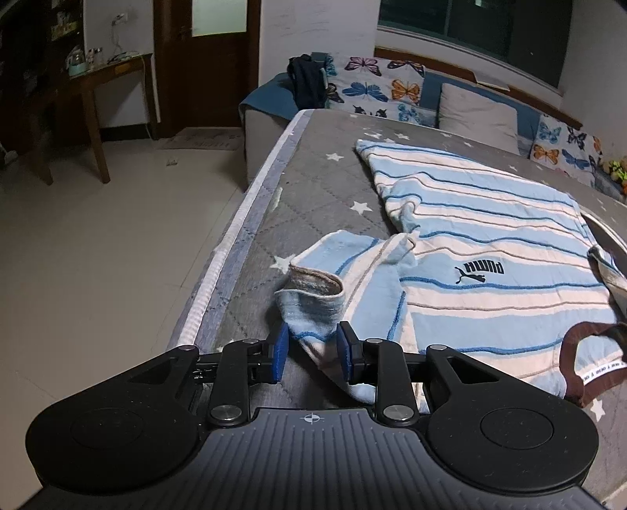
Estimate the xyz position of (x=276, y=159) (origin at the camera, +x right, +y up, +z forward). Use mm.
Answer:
(-48, 133, 371)

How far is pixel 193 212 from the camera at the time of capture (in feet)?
4.503

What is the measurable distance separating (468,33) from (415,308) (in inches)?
114.17

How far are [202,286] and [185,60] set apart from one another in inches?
98.89

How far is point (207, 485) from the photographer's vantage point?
3.8 cm

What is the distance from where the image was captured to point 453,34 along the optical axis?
1.787m

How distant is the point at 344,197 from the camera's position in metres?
0.312

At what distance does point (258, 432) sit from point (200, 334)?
14.4 centimetres

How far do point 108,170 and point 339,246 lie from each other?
2.216 m

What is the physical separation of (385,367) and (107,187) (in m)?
2.042

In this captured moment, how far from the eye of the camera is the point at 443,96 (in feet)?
4.951

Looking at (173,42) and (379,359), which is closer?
(379,359)

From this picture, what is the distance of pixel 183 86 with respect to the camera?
1987 millimetres

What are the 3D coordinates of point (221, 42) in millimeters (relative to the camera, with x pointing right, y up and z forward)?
(-706, 1682, 1728)

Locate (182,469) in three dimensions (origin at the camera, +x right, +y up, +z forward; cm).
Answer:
(-2.5, -4.0, 4.1)

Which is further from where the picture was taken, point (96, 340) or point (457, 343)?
point (96, 340)

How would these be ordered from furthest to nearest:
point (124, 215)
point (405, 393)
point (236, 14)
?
1. point (236, 14)
2. point (124, 215)
3. point (405, 393)

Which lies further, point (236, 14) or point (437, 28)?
point (437, 28)

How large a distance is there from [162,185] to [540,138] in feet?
8.340

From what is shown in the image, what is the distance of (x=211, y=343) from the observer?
17.9cm

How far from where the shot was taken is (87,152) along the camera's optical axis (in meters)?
1.942

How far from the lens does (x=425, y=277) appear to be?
0.221 m

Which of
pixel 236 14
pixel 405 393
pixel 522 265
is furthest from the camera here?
pixel 236 14
